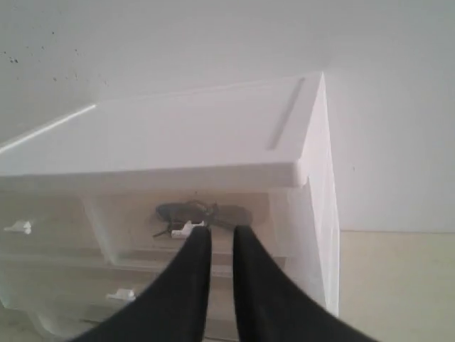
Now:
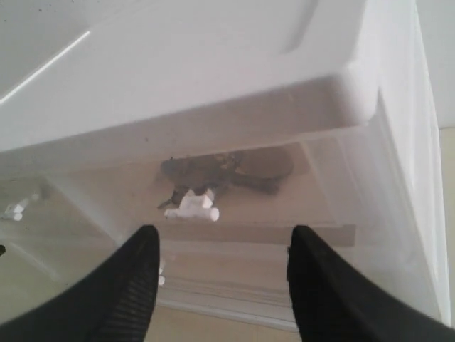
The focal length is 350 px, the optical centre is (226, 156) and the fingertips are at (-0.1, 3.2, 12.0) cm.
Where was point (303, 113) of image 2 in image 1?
[275, 176]
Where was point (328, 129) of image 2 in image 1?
[285, 187]
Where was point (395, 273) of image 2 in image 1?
[305, 282]
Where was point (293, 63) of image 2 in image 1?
[272, 155]
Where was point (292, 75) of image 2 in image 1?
[273, 160]
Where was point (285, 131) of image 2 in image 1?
[265, 183]
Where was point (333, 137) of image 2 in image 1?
[285, 192]
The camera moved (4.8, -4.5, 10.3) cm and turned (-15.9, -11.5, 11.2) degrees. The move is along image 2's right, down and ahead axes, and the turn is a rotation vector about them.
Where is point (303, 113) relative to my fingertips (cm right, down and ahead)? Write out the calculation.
Match in image 1: (275, 176)
Lens distortion: small
Corrected for the turn = (275, 176) rotated by (15.9, 11.5, -11.2) degrees = (345, 58)
Disparity in y = 58 - 113 = -55 px
Pixels from centre = 58 - 156 = -98 px
Depth = (focal length * move down - pixels from centre * move ahead) / disparity = (350 * (-4.5) - (-98) * 10.3) / (-55) = (-1575 - (-1009.4)) / (-55) = -565.6 / (-55) = 10.3 cm
Right of the camera = (x - centre x) * depth / focal length = (303 - 226) * 10.3 / 350 = 2.3 cm
Down from the camera = (y - centre y) * depth / focal length = (113 - 156) * 10.3 / 350 = -1.3 cm
From the fingertips = (right, down, depth) - fingertips = (2.3, -1.3, 10.3) - (-0.1, 3.2, 12.0) = (2.4, -4.5, -1.7) cm
Between the fingers? no
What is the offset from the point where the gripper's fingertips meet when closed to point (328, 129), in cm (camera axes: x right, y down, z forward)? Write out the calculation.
Match in image 1: (285, 187)
Lens distortion: small
Corrected for the turn = (285, 187) rotated by (15.9, 11.5, -11.2) degrees = (358, 68)
Disparity in y = 68 - 129 = -61 px
Pixels from centre = 68 - 156 = -88 px
Depth = (focal length * move down - pixels from centre * move ahead) / disparity = (350 * (-4.5) - (-88) * 10.3) / (-61) = (-1575 - (-906.4)) / (-61) = -668.6 / (-61) = 11.0 cm
Right of the camera = (x - centre x) * depth / focal length = (328 - 226) * 11.0 / 350 = 3.2 cm
Down from the camera = (y - centre y) * depth / focal length = (129 - 156) * 11.0 / 350 = -0.8 cm
From the fingertips = (right, down, depth) - fingertips = (3.2, -0.8, 11.0) - (-0.1, 3.2, 12.0) = (3.3, -4.0, -1.0) cm
Between the fingers? no
